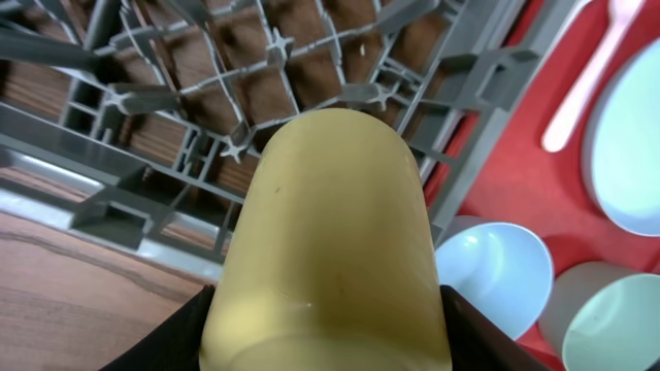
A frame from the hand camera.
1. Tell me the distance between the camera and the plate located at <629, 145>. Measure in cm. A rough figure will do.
29 cm.
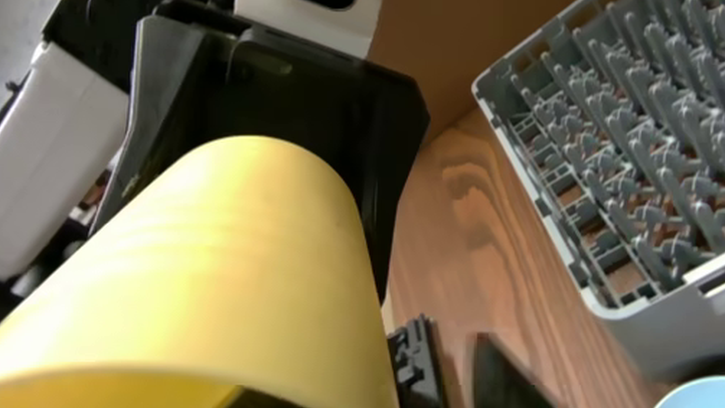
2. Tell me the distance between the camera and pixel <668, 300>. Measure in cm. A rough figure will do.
33 cm.
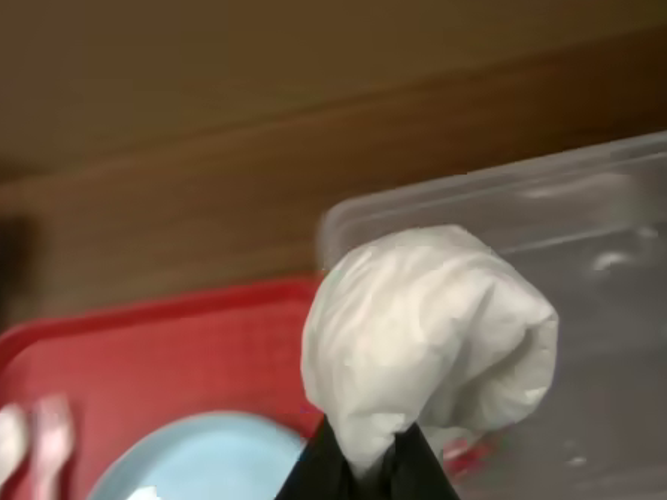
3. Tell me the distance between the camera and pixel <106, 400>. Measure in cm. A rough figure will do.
37 cm.
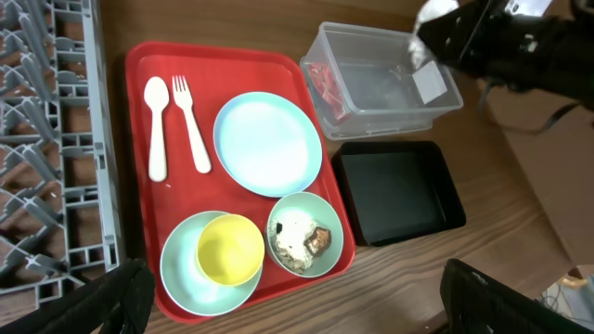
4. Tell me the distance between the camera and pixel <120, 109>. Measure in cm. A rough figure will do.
42 cm.
